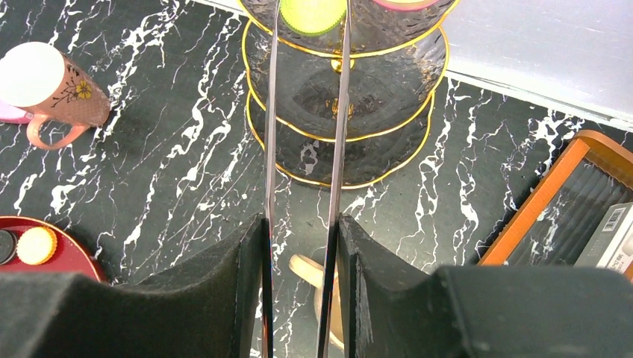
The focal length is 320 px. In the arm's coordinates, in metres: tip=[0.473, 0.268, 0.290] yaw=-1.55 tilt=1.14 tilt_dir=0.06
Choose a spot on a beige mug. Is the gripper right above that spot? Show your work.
Beige mug: at (308, 270)
Spot straight below the gripper: (325, 251)
Offset right in the image ≈ -0.015 m
Offset up in the image ≈ -0.024 m
Image right, in the arm's axes = (cos(yaw), sin(yaw)) = (cos(-1.55), sin(-1.55)) = (0.021, -1.000)
Image up, in the arm's axes = (-sin(yaw), cos(yaw)) = (1.000, 0.021)
Move = offset right × image right + offset up × image up = -0.015 × (0.021, -1.000) + (-0.024) × (1.000, 0.021) = (-0.024, 0.014) m
Goal = tip + move = (0.473, 0.268) + (-0.024, 0.014) = (0.449, 0.282) m
Length of the move = √((-0.024)² + 0.014²) = 0.028 m
Lined up (within 0.02 m)? 0.028 ≥ 0.02, so no
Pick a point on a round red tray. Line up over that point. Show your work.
Round red tray: at (71, 260)
Spot straight below the gripper: (325, 251)
Offset right in the image ≈ -0.333 m
Offset up in the image ≈ -0.010 m
Image right, in the arm's axes = (cos(yaw), sin(yaw)) = (cos(-1.55), sin(-1.55)) = (0.021, -1.000)
Image up, in the arm's axes = (-sin(yaw), cos(yaw)) = (1.000, 0.021)
Move = offset right × image right + offset up × image up = -0.333 × (0.021, -1.000) + (-0.010) × (1.000, 0.021) = (-0.017, 0.333) m
Goal = tip + move = (0.473, 0.268) + (-0.017, 0.333) = (0.456, 0.601) m
Length of the move = √((-0.017)² + 0.333²) = 0.333 m
Lined up already (within 0.02 m)? 0.333 ≥ 0.02, so no
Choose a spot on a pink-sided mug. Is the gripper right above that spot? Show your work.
Pink-sided mug: at (47, 87)
Spot straight below the gripper: (325, 251)
Offset right in the image ≈ -0.309 m
Offset up in the image ≈ 0.178 m
Image right, in the arm's axes = (cos(yaw), sin(yaw)) = (cos(-1.55), sin(-1.55)) = (0.021, -1.000)
Image up, in the arm's axes = (-sin(yaw), cos(yaw)) = (1.000, 0.021)
Move = offset right × image right + offset up × image up = -0.309 × (0.021, -1.000) + 0.178 × (1.000, 0.021) = (0.172, 0.313) m
Goal = tip + move = (0.473, 0.268) + (0.172, 0.313) = (0.645, 0.581) m
Length of the move = √(0.172² + 0.313²) = 0.357 m
Lined up (within 0.02 m)? 0.357 ≥ 0.02, so no
